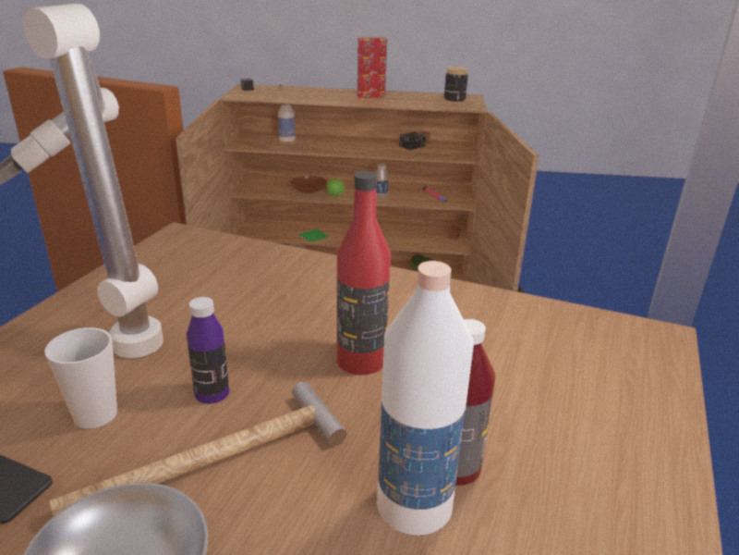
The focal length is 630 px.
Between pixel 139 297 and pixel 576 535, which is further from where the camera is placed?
pixel 139 297

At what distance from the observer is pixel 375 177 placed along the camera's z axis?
0.830 meters

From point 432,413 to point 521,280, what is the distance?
2.243 meters

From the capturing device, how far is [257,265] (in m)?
1.246

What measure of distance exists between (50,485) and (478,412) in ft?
1.667

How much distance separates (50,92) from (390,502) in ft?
5.478

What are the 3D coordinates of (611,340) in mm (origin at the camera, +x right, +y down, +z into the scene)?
(401, 105, 1046)

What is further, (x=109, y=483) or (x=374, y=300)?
(x=374, y=300)

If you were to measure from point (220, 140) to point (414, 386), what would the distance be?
1.657m

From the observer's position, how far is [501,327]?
107.1 centimetres

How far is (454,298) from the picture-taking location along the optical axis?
3.783 feet

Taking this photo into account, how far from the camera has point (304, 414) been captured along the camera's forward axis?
834 millimetres

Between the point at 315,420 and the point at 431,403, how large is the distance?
26.7 cm

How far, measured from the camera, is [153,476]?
74.0 cm

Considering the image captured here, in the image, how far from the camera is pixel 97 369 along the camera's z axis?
793mm

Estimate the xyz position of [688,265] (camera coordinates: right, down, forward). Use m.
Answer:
(1.175, -0.046, 2.331)

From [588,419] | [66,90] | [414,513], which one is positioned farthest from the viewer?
[588,419]

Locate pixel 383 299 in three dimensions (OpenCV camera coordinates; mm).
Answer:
(20, 31, 901)

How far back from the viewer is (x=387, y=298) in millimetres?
913

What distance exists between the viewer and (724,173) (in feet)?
7.055

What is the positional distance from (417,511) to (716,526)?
1.142 feet

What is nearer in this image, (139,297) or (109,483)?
(109,483)

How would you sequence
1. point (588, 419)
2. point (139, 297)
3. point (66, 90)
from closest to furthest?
point (66, 90) → point (588, 419) → point (139, 297)
